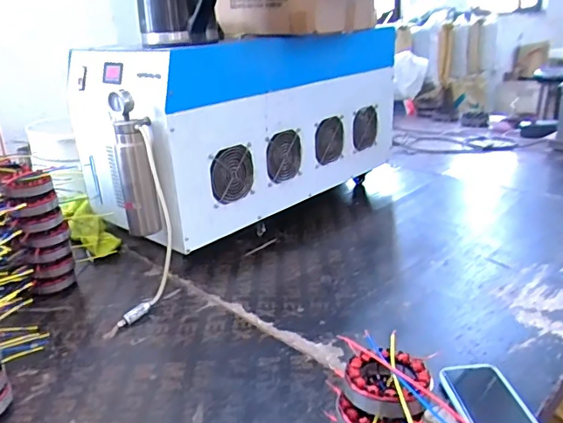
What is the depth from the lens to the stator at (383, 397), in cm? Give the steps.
Opposite edges: (341, 384), (431, 384)
Physical size parallel to the image plane ≈ 9.1 cm
Size in pixels = 431 − 341 = 90 px
Focal length ≈ 510 px
Distance from the camera = focal length × physical size ÷ size in pixels = 510 × 9.1 ÷ 90 = 51.6 cm
